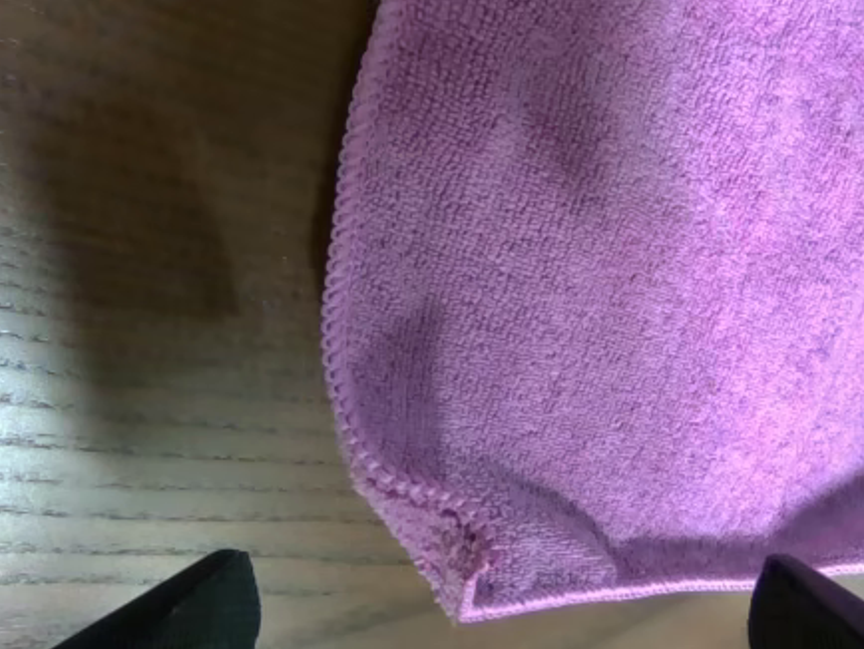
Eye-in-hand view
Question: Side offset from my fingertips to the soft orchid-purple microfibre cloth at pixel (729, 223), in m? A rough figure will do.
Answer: 0.07 to the right

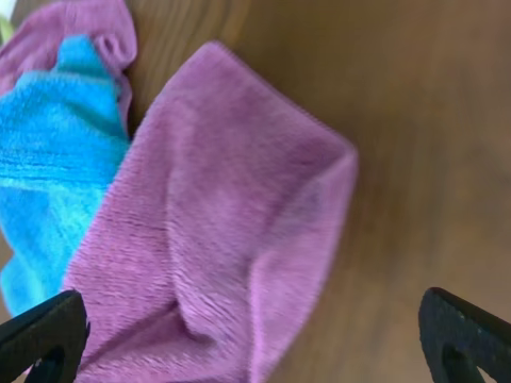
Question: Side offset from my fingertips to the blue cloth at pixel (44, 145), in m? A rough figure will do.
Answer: 0.12 to the left

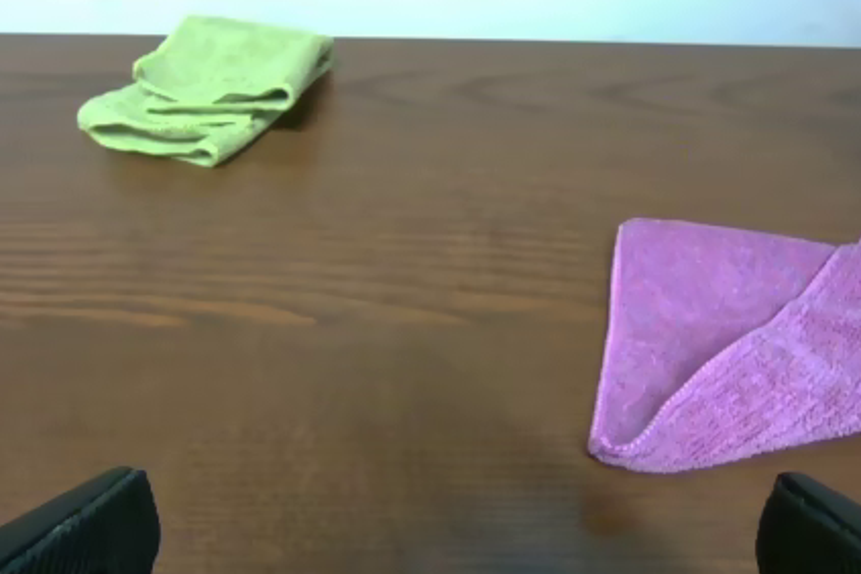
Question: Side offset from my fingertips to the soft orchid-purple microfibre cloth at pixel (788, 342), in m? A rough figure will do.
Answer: 0.17 to the right

